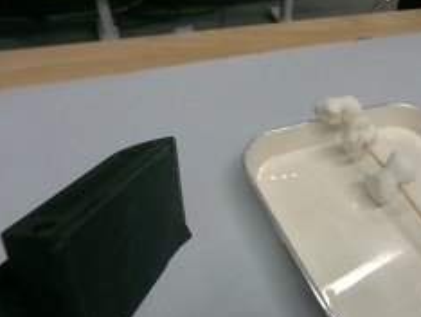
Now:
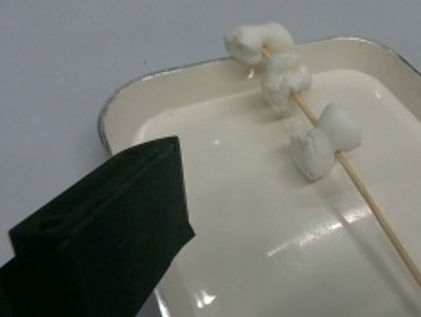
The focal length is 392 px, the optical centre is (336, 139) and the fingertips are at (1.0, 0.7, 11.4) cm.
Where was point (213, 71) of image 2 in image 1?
[306, 129]
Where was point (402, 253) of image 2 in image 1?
out of view
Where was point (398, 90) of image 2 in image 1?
out of view
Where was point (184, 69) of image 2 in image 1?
[287, 127]
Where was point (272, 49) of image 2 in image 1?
[348, 114]
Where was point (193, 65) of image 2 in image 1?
[292, 125]
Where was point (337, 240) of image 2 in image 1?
[401, 244]
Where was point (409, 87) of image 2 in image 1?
out of view
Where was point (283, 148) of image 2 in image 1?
[359, 183]
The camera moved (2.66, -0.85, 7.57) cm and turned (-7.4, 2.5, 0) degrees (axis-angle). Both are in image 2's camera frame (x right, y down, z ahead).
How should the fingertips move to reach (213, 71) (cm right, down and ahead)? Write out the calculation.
Same point in image 1: (306, 129)
Lens distortion: small
Without the rotation = (306, 129) rotated by (7.4, -2.5, 0) degrees = (288, 78)
Parallax in x = 288 − 213 = 75 px
Pixels from centre = 288 − 336 = -48 px
Depth = (focal length × move right − pixels from centre × move ahead) / parallax = (392 × 2.66 − (-48) × 7.57) / 75 = (1042.72 − (-363.36)) / 75 = 1406.08 / 75 = 18.7 cm
Right of the camera = (x − centre x) × depth / focal length = (213 − 336) × 18.7 / 392 = -5.9 cm
Down from the camera = (y − centre y) × depth / focal length = (71 − 139) × 18.7 / 392 = -3.2 cm
Offset = (right, down, depth) − fingertips = (-5.9, -3.2, 18.7) − (1.0, 0.7, 11.4) = (-6.9, -3.9, 7.3) cm
Would closing now pinch that exact spot? no
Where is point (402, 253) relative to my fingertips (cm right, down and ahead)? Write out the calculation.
Same point in image 1: out of view, so can't triangulate
Depth ≈ 14.5 cm
Right of the camera = (x − centre x) × depth / focal length = (402 − 336) × 14.5 / 392 = 2.4 cm
Down from the camera = (y − centre y) × depth / focal length = (253 − 139) × 14.5 / 392 = 4.2 cm
Offset = (right, down, depth) − fingertips = (2.4, 4.2, 14.5) − (1.0, 0.7, 11.4) = (1.4, 3.5, 3.1) cm
Would closing now pinch that exact spot? no
